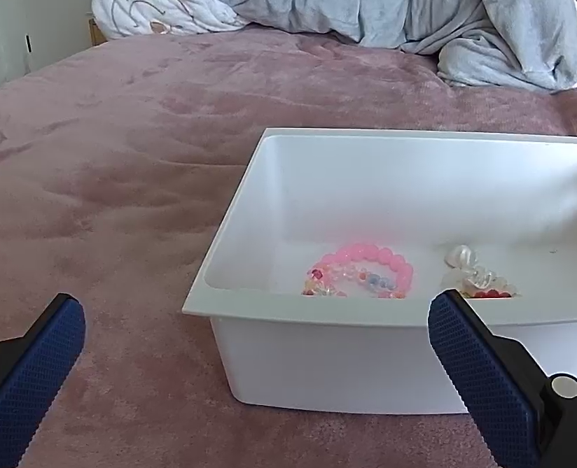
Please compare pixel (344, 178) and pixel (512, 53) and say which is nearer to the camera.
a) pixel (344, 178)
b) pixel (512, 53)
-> a
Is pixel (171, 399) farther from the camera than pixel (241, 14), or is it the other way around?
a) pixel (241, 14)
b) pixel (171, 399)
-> a
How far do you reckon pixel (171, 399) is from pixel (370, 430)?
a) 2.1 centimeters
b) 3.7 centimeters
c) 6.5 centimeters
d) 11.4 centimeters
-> d
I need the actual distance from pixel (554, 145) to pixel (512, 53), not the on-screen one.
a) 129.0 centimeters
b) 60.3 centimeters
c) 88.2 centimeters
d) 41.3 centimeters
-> d
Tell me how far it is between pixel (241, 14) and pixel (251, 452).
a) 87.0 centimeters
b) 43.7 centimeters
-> a
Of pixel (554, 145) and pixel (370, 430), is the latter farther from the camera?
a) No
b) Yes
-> a
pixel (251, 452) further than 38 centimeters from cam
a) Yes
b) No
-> b
